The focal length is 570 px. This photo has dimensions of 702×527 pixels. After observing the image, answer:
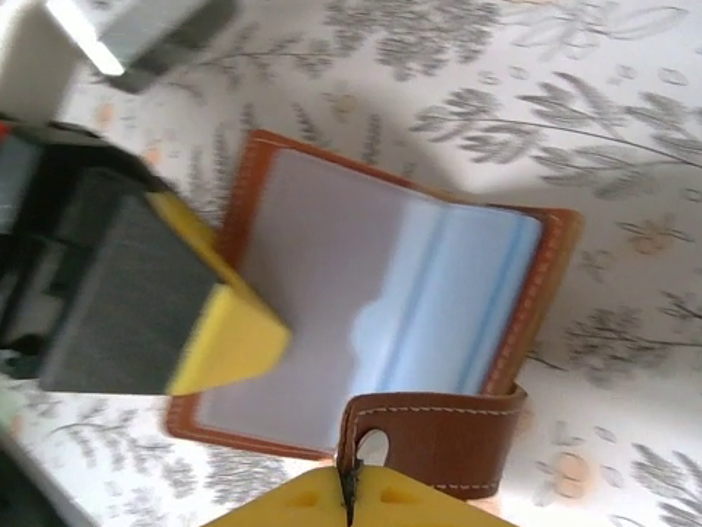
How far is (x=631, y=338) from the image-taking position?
16.9 cm

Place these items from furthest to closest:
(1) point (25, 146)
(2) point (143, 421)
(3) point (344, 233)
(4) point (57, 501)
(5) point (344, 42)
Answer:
(4) point (57, 501), (2) point (143, 421), (5) point (344, 42), (3) point (344, 233), (1) point (25, 146)

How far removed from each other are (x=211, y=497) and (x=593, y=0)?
247 millimetres

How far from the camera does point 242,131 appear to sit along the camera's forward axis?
270 mm

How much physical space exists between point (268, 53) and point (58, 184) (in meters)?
0.152

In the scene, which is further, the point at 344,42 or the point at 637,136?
the point at 344,42

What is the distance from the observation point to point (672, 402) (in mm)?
161

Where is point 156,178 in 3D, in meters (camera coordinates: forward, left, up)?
(0.185, 0.063, 0.028)

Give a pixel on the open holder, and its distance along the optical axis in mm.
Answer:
(351,296), 178 mm

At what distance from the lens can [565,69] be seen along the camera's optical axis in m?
0.190

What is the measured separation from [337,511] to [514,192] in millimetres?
145

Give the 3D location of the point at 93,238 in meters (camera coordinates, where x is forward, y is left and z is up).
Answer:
(0.145, 0.066, 0.007)

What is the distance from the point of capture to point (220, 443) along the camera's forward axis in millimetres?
187

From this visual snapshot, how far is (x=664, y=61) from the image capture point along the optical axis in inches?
6.86

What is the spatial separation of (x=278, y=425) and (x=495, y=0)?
168 millimetres

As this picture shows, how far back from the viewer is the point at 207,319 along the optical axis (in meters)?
0.152

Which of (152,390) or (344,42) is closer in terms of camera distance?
(152,390)

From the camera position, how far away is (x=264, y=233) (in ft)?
0.577
